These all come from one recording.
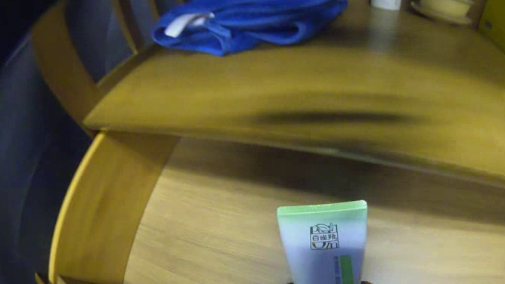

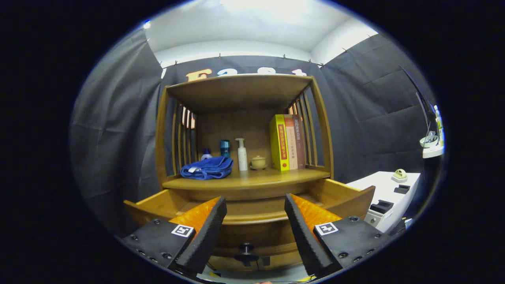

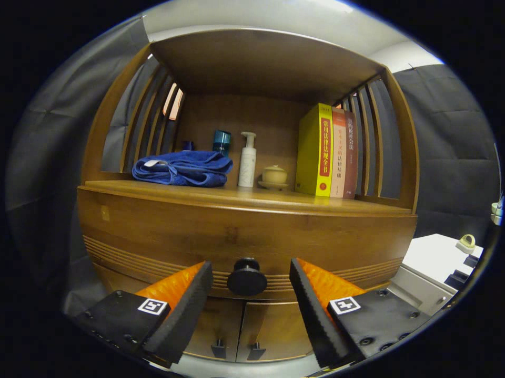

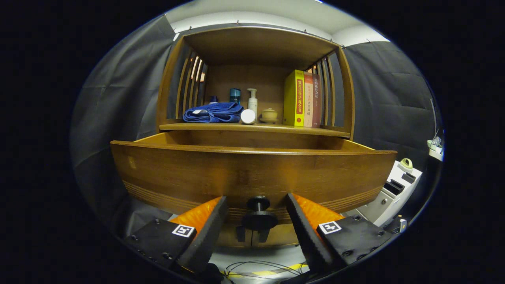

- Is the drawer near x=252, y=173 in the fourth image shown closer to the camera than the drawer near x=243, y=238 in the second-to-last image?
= yep
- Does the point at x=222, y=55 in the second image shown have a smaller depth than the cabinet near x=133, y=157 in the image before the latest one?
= nope
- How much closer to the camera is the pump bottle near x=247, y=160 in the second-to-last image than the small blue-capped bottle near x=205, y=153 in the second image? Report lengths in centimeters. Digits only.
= 13.8
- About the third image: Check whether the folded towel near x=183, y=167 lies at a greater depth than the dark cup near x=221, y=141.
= nope
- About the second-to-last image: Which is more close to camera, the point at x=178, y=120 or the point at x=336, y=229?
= point at x=336, y=229
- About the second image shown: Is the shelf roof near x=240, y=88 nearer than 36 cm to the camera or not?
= nope
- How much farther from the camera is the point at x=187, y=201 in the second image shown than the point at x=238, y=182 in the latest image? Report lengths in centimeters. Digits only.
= 27.2
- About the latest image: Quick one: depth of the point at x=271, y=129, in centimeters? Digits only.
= 31.9
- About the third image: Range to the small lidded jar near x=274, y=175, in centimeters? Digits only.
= 50.9
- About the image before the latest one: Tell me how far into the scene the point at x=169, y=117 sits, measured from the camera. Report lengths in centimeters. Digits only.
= 50.0
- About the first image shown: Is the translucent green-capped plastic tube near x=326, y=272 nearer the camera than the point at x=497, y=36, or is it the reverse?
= translucent green-capped plastic tube near x=326, y=272
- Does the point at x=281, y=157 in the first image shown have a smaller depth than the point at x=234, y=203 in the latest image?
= nope
